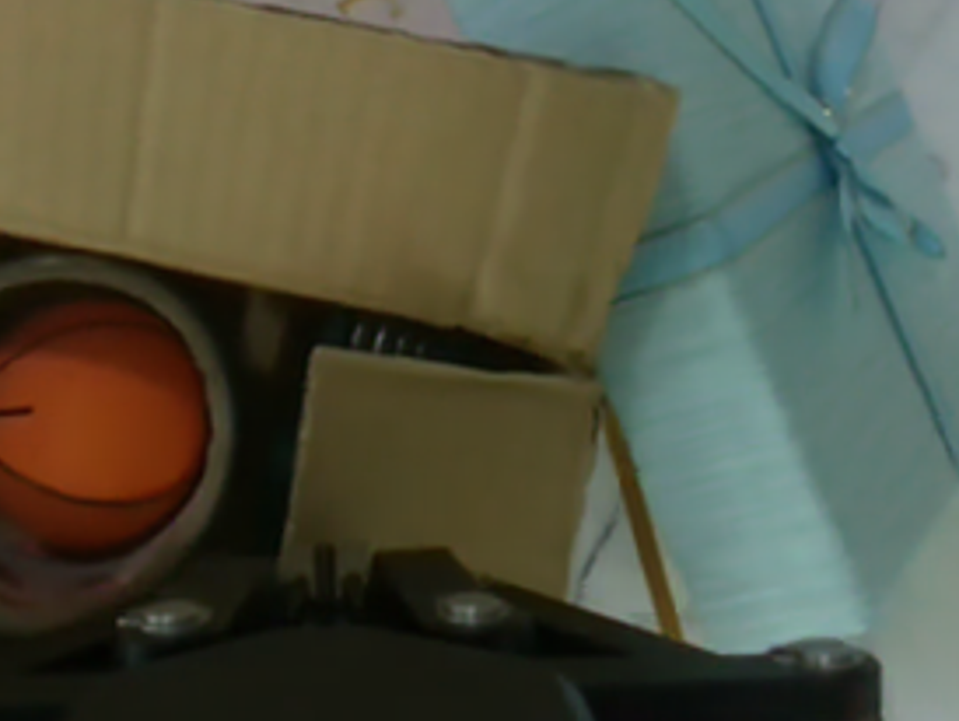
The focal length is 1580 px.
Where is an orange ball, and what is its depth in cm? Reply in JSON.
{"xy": [85, 400], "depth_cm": 36.9}
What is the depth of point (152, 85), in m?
0.270
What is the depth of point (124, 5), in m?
0.265
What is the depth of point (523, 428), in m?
0.285
